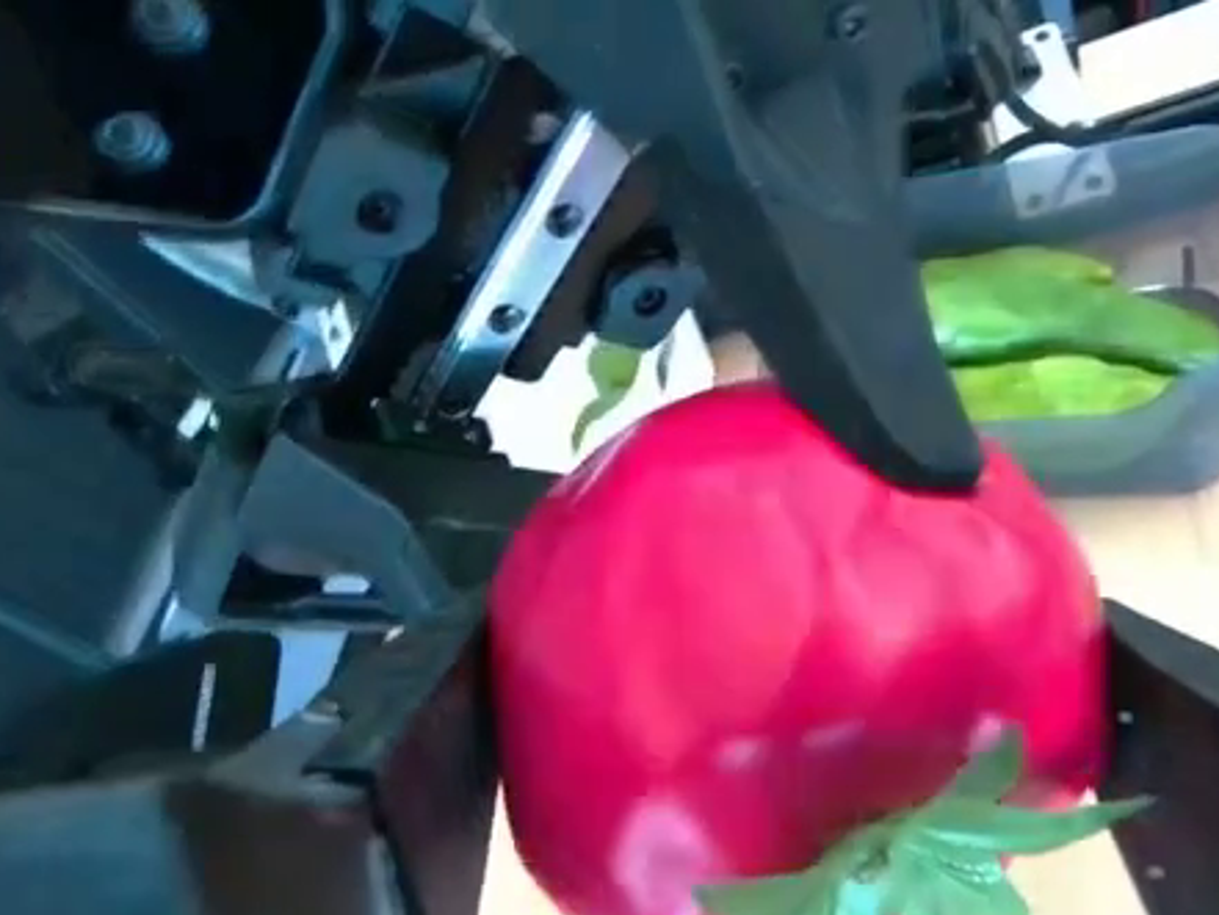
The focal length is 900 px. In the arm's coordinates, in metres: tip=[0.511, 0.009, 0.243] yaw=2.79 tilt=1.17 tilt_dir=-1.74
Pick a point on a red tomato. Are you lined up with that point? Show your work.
Red tomato: pixel (780, 626)
Where the gripper would land, going straight down: (820, 648)
Error right in the image ≈ 0.003 m
Error up in the image ≈ -0.013 m (measured parallel to the ground, though from here the point appears above the landing spot)
Image right, in the arm's axes = (cos(yaw), sin(yaw)) = (cos(2.79), sin(2.79)) = (-0.939, 0.344)
Image up, in the arm's axes = (-sin(yaw), cos(yaw)) = (-0.344, -0.939)
Move = error right * image right + error up * image up = 0.003 * (-0.939, 0.344) + (-0.013) * (-0.344, -0.939) = (0.002, 0.013) m
Goal = tip + move = (0.511, 0.009) + (0.002, 0.013) = (0.513, 0.022) m
Distance to move = sqrt(0.002^2 + 0.013^2) = 0.013 m
Lined up (within 0.02 m)? 0.013 < 0.02, so yes
